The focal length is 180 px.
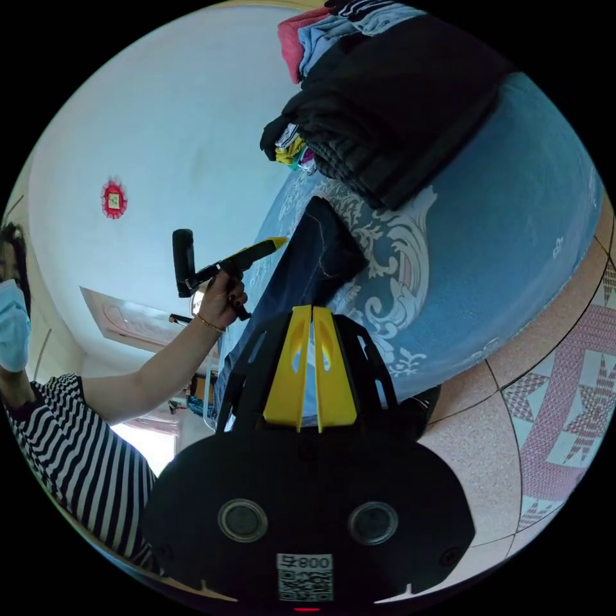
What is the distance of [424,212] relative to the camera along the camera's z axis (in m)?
0.133

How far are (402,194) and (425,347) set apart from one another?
142 mm

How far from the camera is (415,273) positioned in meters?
0.142

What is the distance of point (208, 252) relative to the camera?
3.659ft

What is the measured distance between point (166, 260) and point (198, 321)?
4.014 feet

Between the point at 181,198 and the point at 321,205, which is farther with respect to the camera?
the point at 181,198

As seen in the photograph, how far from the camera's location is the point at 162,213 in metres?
0.814

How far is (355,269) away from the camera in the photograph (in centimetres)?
19.6

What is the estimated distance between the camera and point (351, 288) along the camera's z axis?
0.674 ft

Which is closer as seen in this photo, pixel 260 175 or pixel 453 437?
pixel 453 437

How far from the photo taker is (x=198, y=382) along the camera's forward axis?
8.027 ft

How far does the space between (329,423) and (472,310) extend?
5.22 inches

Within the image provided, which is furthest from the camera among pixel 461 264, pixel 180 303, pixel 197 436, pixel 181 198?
pixel 197 436

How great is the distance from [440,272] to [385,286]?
0.054 metres

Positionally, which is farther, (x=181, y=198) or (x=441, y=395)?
(x=181, y=198)

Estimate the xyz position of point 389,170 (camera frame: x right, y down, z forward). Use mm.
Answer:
(67, -124, 118)

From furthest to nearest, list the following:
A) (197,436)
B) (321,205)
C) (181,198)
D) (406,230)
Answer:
(197,436) > (181,198) > (321,205) > (406,230)

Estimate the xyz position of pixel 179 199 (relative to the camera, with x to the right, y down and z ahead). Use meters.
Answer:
(-0.790, -0.690, 0.786)

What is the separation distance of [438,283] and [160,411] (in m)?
3.953

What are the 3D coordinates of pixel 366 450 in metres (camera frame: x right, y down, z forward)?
(0.017, 0.041, 0.045)

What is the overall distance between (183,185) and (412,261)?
1.232m

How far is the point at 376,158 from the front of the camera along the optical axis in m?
0.118

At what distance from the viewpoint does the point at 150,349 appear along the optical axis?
6.544ft
